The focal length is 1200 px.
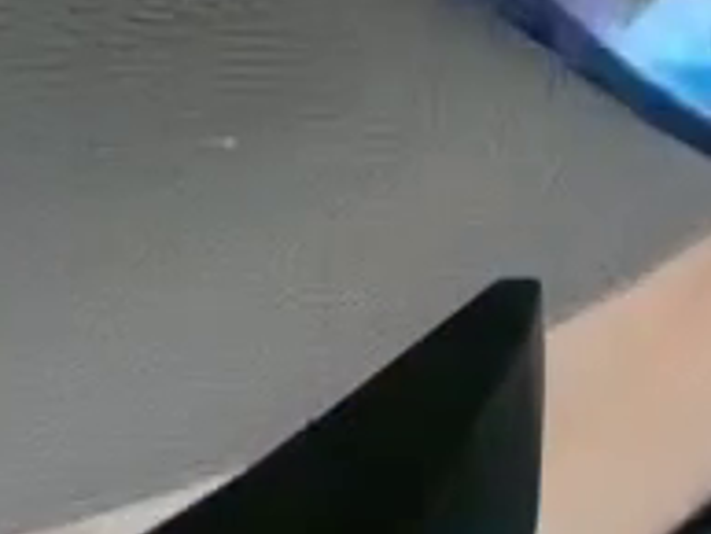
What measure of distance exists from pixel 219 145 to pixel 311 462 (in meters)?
0.051

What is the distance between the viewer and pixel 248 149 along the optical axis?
120 mm

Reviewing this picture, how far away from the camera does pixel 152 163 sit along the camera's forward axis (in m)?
0.116

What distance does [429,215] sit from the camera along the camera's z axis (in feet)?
0.462

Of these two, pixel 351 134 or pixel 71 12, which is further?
pixel 351 134

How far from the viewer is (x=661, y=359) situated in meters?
0.198

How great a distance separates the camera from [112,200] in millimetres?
117

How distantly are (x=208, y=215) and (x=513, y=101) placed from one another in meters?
0.036

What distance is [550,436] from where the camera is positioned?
0.195 m

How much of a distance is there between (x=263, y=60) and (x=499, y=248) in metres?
0.050

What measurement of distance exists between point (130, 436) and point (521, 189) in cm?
5.2

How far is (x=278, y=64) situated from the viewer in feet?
0.376

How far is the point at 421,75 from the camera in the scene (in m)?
0.125

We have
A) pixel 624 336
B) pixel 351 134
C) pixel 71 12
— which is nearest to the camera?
pixel 71 12

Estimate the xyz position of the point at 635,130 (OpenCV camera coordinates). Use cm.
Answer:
(3.6, -1.7, 15.0)

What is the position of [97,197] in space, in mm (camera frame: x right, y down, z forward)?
(-23, -7, 115)

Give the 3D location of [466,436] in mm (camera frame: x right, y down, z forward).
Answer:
(7, 11, 76)

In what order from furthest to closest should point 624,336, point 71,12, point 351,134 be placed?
1. point 624,336
2. point 351,134
3. point 71,12

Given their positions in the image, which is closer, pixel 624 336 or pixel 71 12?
pixel 71 12

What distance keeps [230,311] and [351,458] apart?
0.206 feet

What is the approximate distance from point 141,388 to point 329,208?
0.028 metres

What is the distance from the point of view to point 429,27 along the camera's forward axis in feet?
0.394
